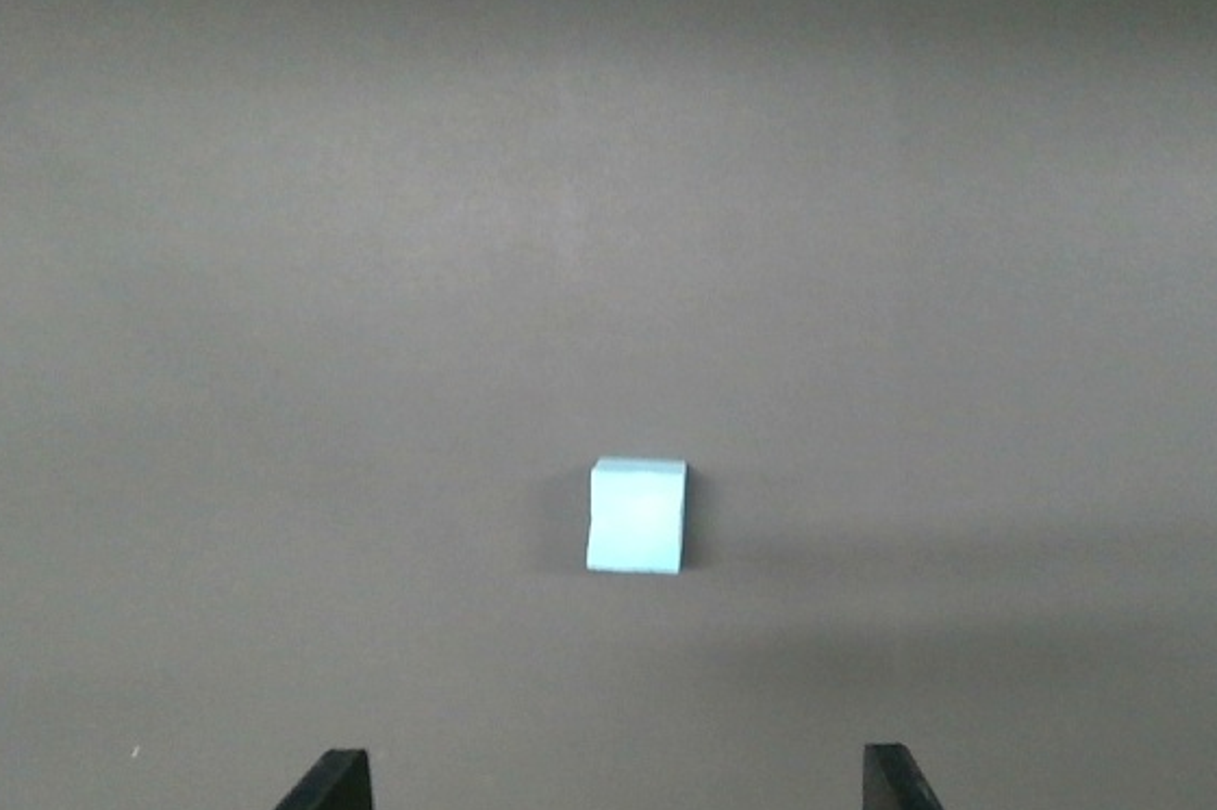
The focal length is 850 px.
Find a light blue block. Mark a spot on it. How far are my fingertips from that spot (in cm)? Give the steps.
Where the fingertips would meet: pixel (621, 801), depth ≈ 16.4 cm
Light blue block: pixel (635, 494), depth ≈ 52.0 cm
Forward = object depth - fingertip depth = 52.0 - 16.4 = 35.6 cm
Right of the fingertips ≈ -1.3 cm
Down from the fingertips ≈ -5.5 cm
Distance = √(forward² + right² + down²) = √(35.6² + (-1.3)² + (-5.5)²) = 36.0 cm
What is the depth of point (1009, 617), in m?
0.590
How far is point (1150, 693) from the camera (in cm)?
59.7
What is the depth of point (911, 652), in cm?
59.6
